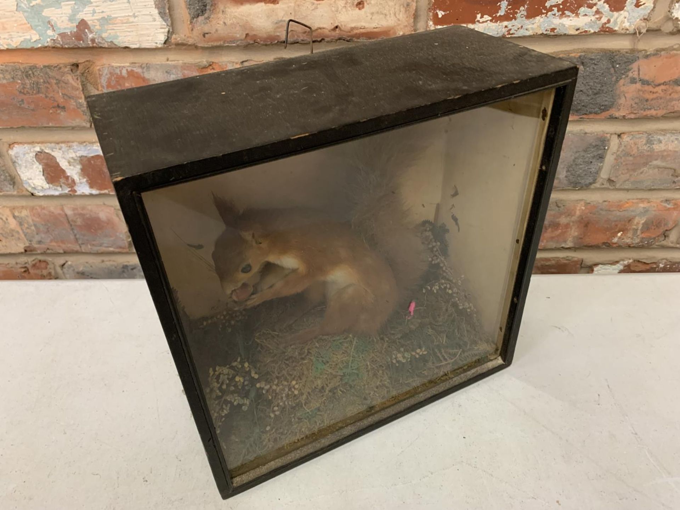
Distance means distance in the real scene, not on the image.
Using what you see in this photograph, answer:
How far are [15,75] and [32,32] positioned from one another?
70 mm

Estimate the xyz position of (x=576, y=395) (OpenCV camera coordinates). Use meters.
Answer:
(0.30, 0.18, 0.67)

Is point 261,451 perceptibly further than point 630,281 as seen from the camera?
No

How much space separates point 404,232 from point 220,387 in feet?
0.82

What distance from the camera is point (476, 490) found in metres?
0.58

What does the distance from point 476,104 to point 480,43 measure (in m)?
0.13

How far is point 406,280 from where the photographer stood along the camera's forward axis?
0.60 meters

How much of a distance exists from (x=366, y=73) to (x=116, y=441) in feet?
1.67

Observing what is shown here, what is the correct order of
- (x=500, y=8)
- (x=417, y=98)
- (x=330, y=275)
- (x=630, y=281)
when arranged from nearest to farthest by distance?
1. (x=417, y=98)
2. (x=330, y=275)
3. (x=500, y=8)
4. (x=630, y=281)

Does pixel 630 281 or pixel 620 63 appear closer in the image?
pixel 620 63

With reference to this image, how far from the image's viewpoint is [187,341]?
1.52ft

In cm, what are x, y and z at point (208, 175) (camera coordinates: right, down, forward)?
(-10, -6, 39)

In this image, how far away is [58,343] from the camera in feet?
2.51

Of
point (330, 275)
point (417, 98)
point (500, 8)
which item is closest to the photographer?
point (417, 98)

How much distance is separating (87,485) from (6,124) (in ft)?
1.66

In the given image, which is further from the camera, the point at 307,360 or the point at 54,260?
the point at 54,260

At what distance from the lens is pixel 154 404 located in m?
0.68

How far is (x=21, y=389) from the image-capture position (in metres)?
0.70

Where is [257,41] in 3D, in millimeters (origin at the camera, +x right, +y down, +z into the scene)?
(-105, -271, 673)

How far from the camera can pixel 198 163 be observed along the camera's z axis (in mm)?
379

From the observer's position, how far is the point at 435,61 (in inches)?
20.6

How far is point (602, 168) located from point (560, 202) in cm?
8

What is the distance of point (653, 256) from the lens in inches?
35.8
